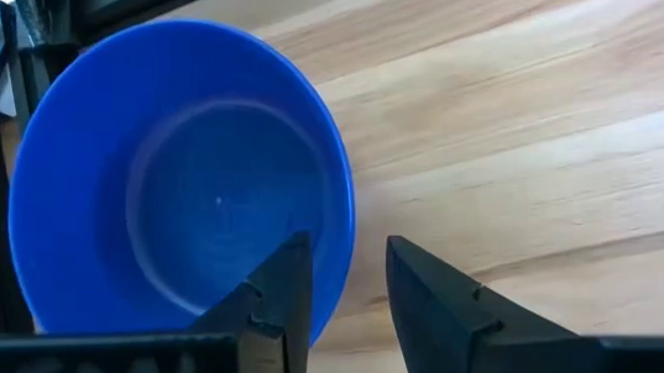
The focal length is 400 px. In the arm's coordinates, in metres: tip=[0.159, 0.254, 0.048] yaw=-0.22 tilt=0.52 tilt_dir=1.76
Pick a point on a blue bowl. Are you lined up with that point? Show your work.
Blue bowl: at (182, 161)
Where the gripper would land: (368, 245)
Gap right in the image ~ -0.077 m
Gap up in the image ~ 0.035 m
Image right, in the arm's axes = (cos(yaw), sin(yaw)) = (cos(-0.22), sin(-0.22)) = (0.976, -0.218)
Image up, in the arm's axes = (-sin(yaw), cos(yaw)) = (0.218, 0.976)
Move = gap right * image right + gap up * image up = -0.077 * (0.976, -0.218) + 0.035 * (0.218, 0.976) = (-0.068, 0.051) m
Target = tip + move = (0.159, 0.254) + (-0.068, 0.051) = (0.091, 0.305) m
Length of the move = sqrt((-0.068)**2 + 0.051**2) = 0.085 m
Lined up (within 0.02 m)? 0.085 >= 0.02, so no
